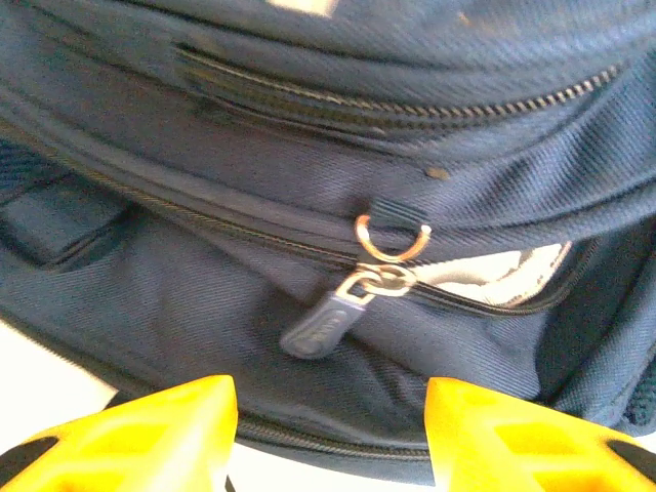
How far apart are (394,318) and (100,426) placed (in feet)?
0.225

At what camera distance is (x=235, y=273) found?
122 mm

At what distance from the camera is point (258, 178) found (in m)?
0.093

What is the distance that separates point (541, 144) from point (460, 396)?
0.172 ft

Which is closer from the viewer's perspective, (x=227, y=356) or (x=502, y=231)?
(x=502, y=231)

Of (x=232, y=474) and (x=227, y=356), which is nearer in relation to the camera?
(x=227, y=356)

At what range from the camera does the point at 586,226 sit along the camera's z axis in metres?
0.084

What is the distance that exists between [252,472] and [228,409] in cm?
8.9

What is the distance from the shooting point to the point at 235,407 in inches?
3.74

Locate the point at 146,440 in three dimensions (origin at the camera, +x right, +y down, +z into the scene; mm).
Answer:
(-32, 35, 73)

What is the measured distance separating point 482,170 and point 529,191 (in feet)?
0.036

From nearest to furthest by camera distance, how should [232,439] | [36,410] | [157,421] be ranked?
[157,421]
[232,439]
[36,410]

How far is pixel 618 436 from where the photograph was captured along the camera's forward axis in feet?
0.215

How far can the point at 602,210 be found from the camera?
83mm

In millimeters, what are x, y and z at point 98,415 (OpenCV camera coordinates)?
(-40, 30, 71)

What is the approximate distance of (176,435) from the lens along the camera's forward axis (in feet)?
0.214

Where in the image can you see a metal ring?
(394, 238)

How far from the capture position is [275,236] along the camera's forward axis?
3.80 inches

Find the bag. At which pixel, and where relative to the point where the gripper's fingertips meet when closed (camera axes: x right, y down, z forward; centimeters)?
(256,226), offset (-1.8, -3.9, 0.2)
